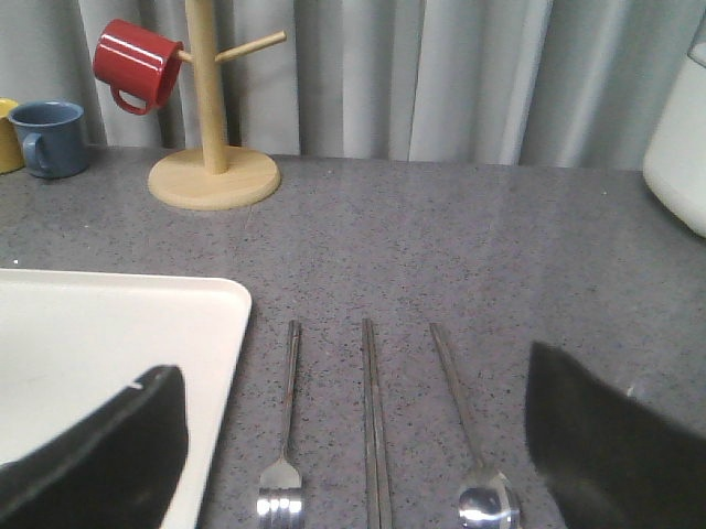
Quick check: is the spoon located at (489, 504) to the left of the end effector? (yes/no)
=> no
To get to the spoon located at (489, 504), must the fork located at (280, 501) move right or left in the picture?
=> right
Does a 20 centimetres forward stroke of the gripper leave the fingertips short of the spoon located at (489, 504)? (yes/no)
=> no
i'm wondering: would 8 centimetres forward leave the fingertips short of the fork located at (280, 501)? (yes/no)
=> yes
